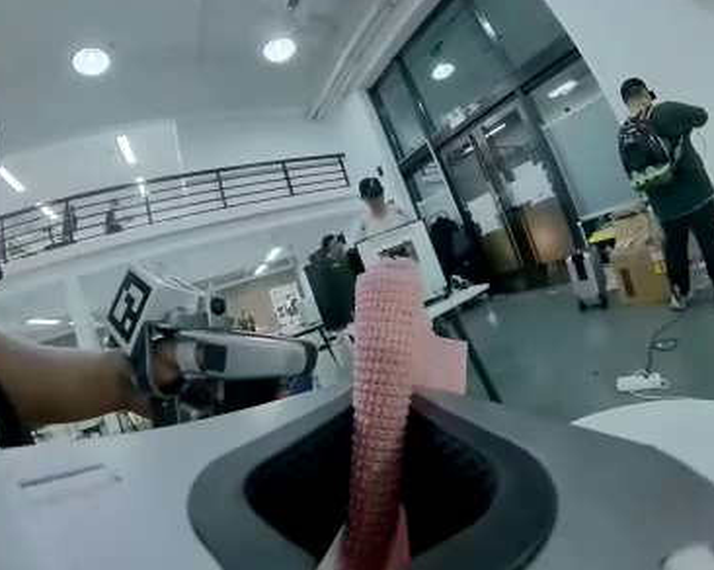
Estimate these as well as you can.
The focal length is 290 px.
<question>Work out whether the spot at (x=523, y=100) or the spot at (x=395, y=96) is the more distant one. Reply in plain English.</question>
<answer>That's the spot at (x=395, y=96).</answer>
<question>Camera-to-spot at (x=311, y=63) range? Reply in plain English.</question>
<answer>The camera is 16.6 ft from the spot at (x=311, y=63).</answer>
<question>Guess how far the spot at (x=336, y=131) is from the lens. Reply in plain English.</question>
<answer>Estimated at 19.3 ft.</answer>
